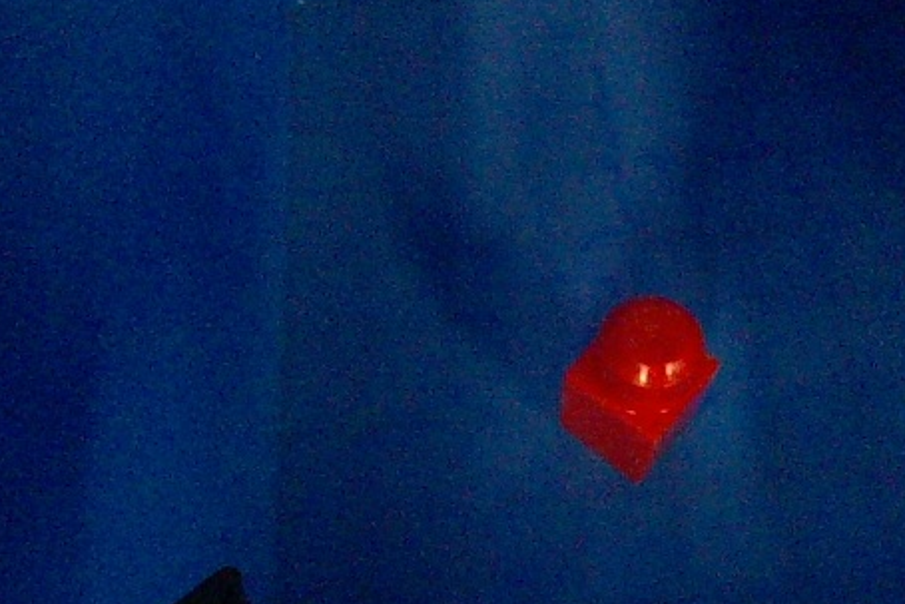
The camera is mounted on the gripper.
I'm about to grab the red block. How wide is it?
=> 34 millimeters
